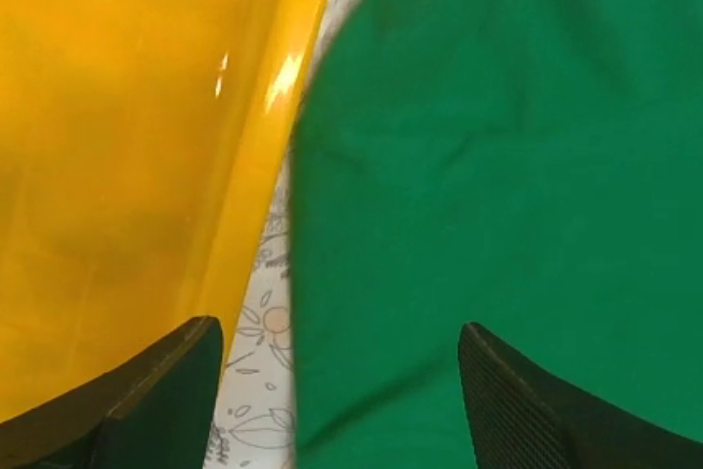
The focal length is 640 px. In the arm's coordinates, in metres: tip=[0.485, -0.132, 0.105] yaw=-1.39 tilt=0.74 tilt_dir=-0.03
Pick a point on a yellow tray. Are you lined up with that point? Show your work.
Yellow tray: at (71, 40)
Going straight down, the gripper lands at: (291, 270)
Gap right in the image ≈ -0.072 m
Gap up in the image ≈ 0.078 m
Image right, in the arm's axes = (cos(yaw), sin(yaw)) = (cos(-1.39), sin(-1.39)) = (0.180, -0.984)
Image up, in the arm's axes = (-sin(yaw), cos(yaw)) = (0.984, 0.180)
Move = gap right · image right + gap up · image up = -0.072 · (0.180, -0.984) + 0.078 · (0.984, 0.180) = (0.064, 0.085) m
New position = tip + move = (0.485, -0.132) + (0.064, 0.085) = (0.549, -0.047) m
Distance to move = √(0.064² + 0.085²) = 0.106 m
Lined up (within 0.02 m)? 0.106 ≥ 0.02, so no
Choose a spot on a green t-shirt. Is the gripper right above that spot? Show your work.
Green t-shirt: at (587, 133)
Going straight down, the gripper lands at: (291, 270)
Gap right in the image ≈ 0.112 m
Gap up in the image ≈ 0.051 m
Image right, in the arm's axes = (cos(yaw), sin(yaw)) = (cos(-1.39), sin(-1.39)) = (0.180, -0.984)
Image up, in the arm's axes = (-sin(yaw), cos(yaw)) = (0.984, 0.180)
Move = gap right · image right + gap up · image up = 0.112 · (0.180, -0.984) + 0.051 · (0.984, 0.180) = (0.070, -0.101) m
New position = tip + move = (0.485, -0.132) + (0.070, -0.101) = (0.555, -0.233) m
Distance to move = √(0.070² + (-0.101)²) = 0.123 m
Lined up (within 0.02 m)? 0.123 ≥ 0.02, so no
